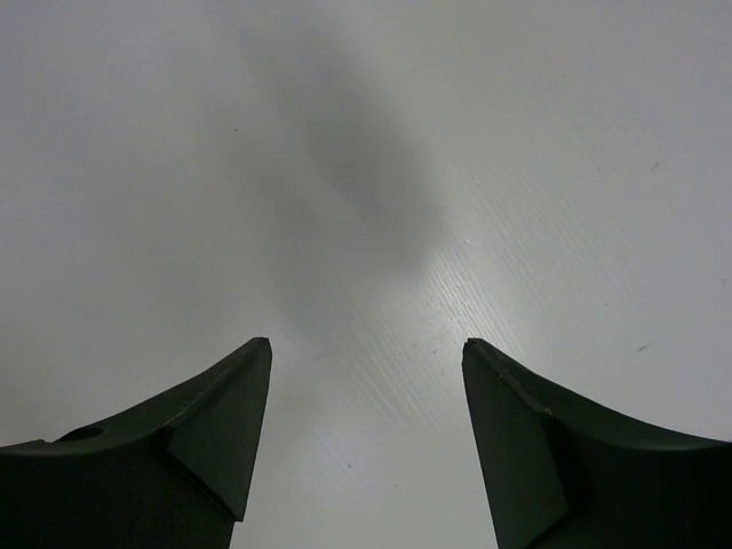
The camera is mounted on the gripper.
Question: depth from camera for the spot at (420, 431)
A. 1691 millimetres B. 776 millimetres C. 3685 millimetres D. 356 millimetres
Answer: D

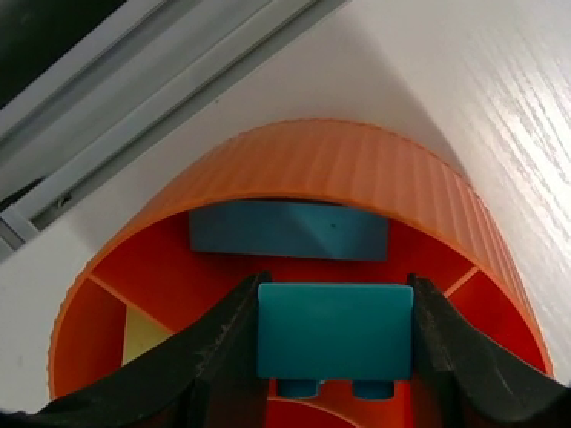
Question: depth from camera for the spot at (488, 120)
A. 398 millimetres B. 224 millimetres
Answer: B

